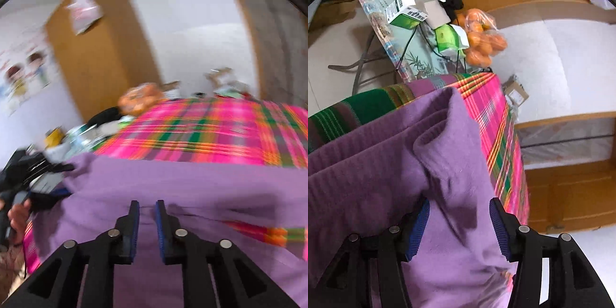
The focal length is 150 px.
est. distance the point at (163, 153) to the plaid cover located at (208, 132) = 0.117 meters
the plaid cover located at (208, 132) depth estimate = 0.317 meters
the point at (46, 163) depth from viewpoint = 0.202 meters
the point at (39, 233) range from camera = 0.184 meters
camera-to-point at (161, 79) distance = 1.376 meters
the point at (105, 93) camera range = 1.104 meters
